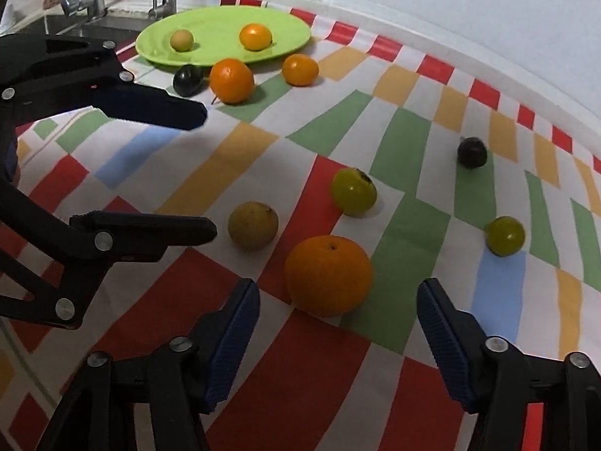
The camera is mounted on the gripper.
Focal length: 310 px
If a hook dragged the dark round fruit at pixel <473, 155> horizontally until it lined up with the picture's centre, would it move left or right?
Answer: left
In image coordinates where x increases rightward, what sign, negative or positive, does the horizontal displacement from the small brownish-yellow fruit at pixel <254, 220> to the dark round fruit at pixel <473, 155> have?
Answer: positive
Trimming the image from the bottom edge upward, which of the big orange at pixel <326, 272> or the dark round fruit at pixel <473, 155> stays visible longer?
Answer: the dark round fruit
